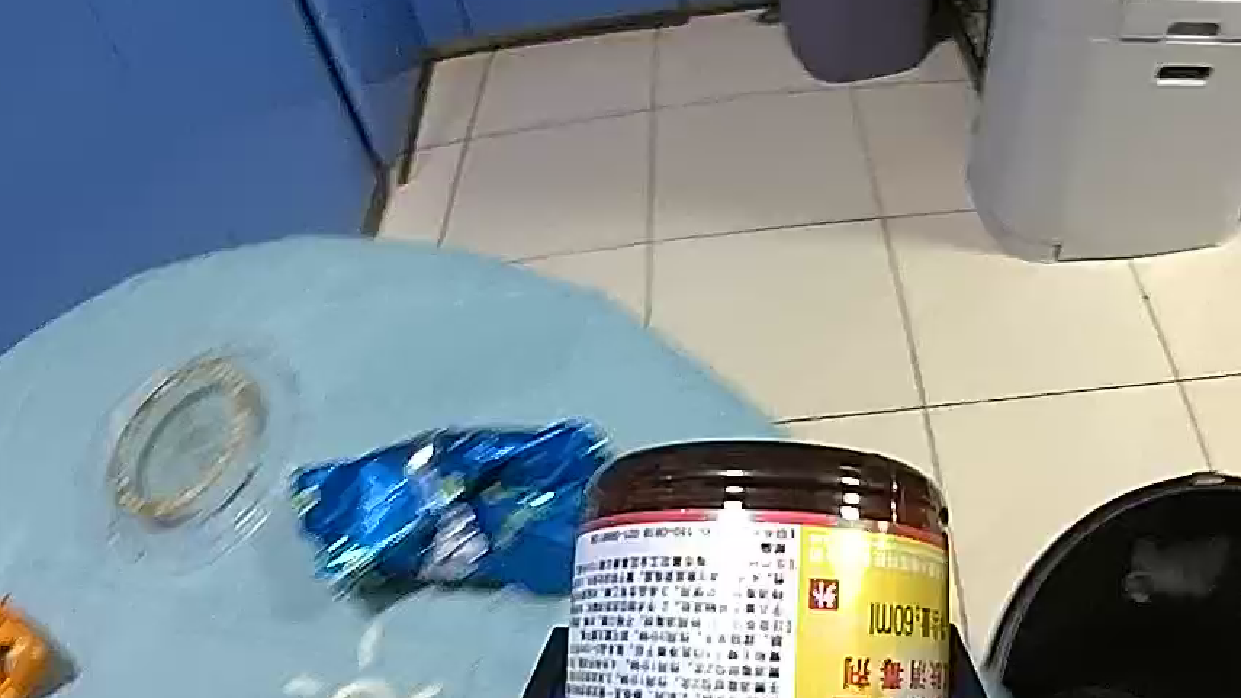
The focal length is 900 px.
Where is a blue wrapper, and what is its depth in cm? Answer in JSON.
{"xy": [453, 502], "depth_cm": 19.4}
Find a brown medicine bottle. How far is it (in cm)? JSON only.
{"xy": [759, 595], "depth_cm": 8.3}
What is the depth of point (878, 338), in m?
1.002
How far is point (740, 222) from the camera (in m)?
1.125
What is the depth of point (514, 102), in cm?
133.7
